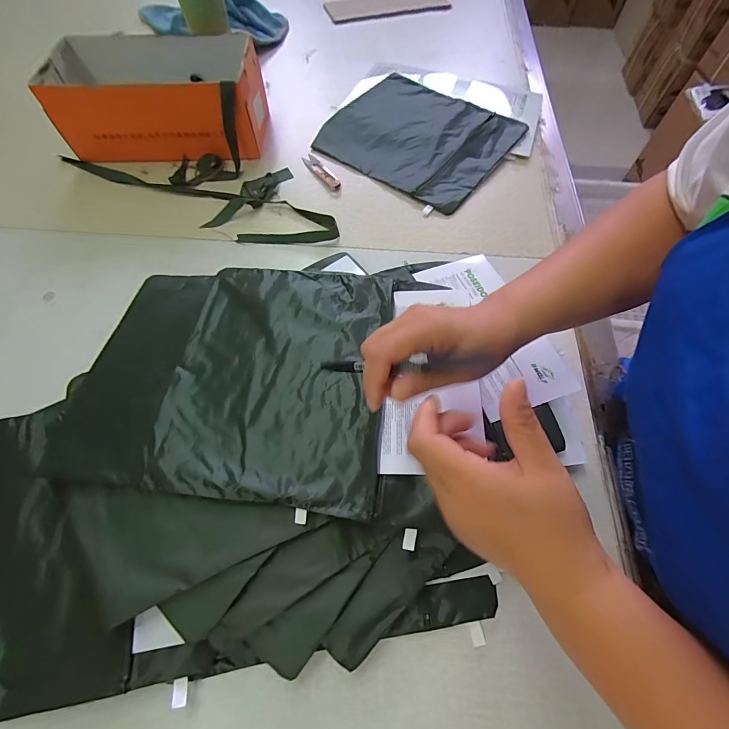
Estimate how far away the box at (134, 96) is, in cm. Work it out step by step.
Opposite edges: (33, 95), (266, 92)
Physical size ~ 35.0 cm
Size in pixels = sqrt((266 - 33)**2 + (95 - 92)**2) = 233 px
Focal length ~ 370 px
Distance from the camera = focal length * physical size / size in pixels = 370 * 35.0 / 233 = 55.6 cm
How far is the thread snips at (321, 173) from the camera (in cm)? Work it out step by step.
Opposite edges: (305, 156), (339, 190)
Physical size ~ 7.4 cm
Size in pixels = sqrt((339 - 305)**2 + (190 - 156)**2) = 48 px
Distance from the camera = focal length * physical size / size in pixels = 370 * 7.4 / 48 = 57.0 cm
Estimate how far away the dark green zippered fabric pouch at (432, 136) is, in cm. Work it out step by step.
Opposite edges: (311, 148), (527, 127)
Physical size ~ 36.1 cm
Size in pixels = sqrt((527 - 311)**2 + (148 - 127)**2) = 217 px
Distance from the camera = focal length * physical size / size in pixels = 370 * 36.1 / 217 = 61.6 cm
